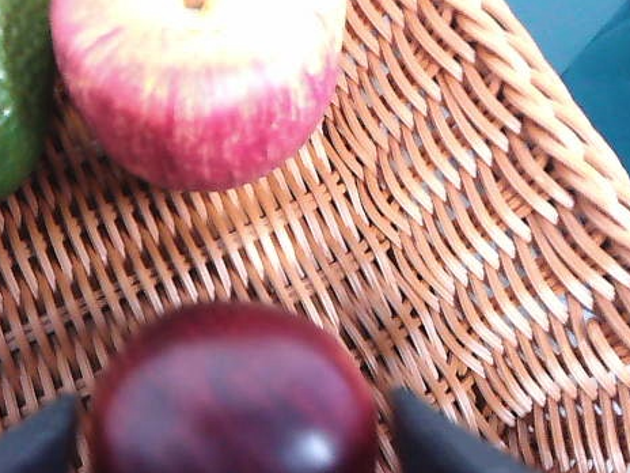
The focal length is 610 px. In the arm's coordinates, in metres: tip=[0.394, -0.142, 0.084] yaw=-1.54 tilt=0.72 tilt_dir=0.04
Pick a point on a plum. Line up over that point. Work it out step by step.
Plum: at (234, 454)
Where the gripper would land: (241, 407)
Offset right in the image: about -0.001 m
Offset up in the image: about -0.010 m
Image right, in the arm's axes = (cos(yaw), sin(yaw)) = (cos(-1.54), sin(-1.54)) = (0.031, -1.000)
Image up, in the arm's axes = (-sin(yaw), cos(yaw)) = (1.000, 0.031)
Move = offset right * image right + offset up * image up = -0.001 * (0.031, -1.000) + (-0.010) * (1.000, 0.031) = (-0.010, 0.001) m
Target = tip + move = (0.394, -0.142) + (-0.010, 0.001) = (0.384, -0.141) m
Length of the move = sqrt((-0.010)^2 + 0.001^2) = 0.010 m
Already lined up (within 0.02 m)? 0.010 < 0.02, so yes
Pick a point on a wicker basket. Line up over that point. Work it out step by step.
Wicker basket: at (471, 273)
Where the gripper would land: (241, 407)
Offset right in the image: about 0.061 m
Offset up in the image: about 0.038 m
Image right, in the arm's axes = (cos(yaw), sin(yaw)) = (cos(-1.54), sin(-1.54)) = (0.031, -1.000)
Image up, in the arm's axes = (-sin(yaw), cos(yaw)) = (1.000, 0.031)
Move = offset right * image right + offset up * image up = 0.061 * (0.031, -1.000) + 0.038 * (1.000, 0.031) = (0.040, -0.060) m
Target = tip + move = (0.394, -0.142) + (0.040, -0.060) = (0.434, -0.202) m
Length of the move = sqrt(0.040^2 + (-0.060)^2) = 0.072 m
Already lined up (within 0.02 m)? 0.072 >= 0.02, so no
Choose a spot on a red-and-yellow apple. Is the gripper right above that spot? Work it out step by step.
Red-and-yellow apple: at (201, 55)
Where the gripper would land: (241, 407)
Offset right in the image: about -0.007 m
Offset up in the image: about 0.067 m
Image right, in the arm's axes = (cos(yaw), sin(yaw)) = (cos(-1.54), sin(-1.54)) = (0.031, -1.000)
Image up, in the arm's axes = (-sin(yaw), cos(yaw)) = (1.000, 0.031)
Move = offset right * image right + offset up * image up = -0.007 * (0.031, -1.000) + 0.067 * (1.000, 0.031) = (0.067, 0.009) m
Target = tip + move = (0.394, -0.142) + (0.067, 0.009) = (0.461, -0.133) m
Length of the move = sqrt(0.067^2 + 0.009^2) = 0.068 m
Lined up (within 0.02 m)? 0.068 >= 0.02, so no
